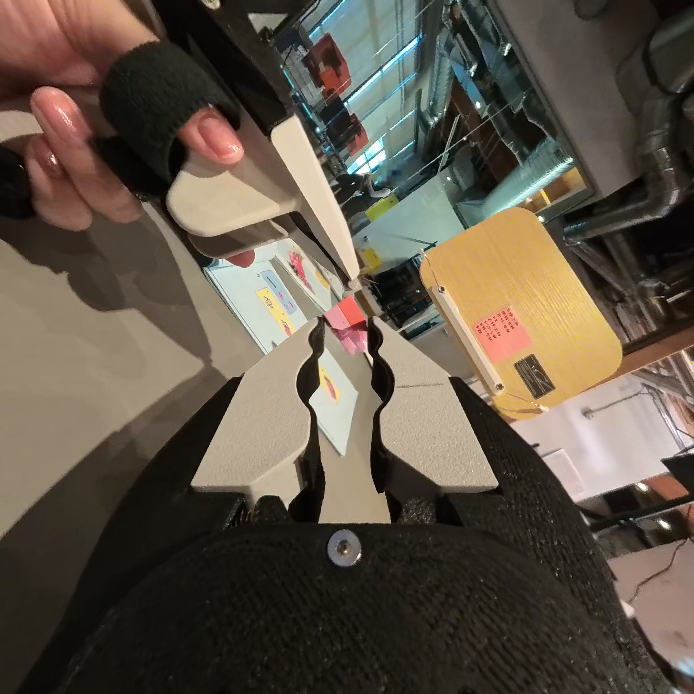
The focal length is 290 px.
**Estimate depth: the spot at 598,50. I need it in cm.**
211.9

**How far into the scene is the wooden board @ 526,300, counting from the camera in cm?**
51.0

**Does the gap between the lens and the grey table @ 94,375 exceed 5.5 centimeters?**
yep

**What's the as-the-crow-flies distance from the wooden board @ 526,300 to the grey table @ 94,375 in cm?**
57.9

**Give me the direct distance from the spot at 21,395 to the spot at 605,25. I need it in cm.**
362.6

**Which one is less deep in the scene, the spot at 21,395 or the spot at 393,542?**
spot at 393,542

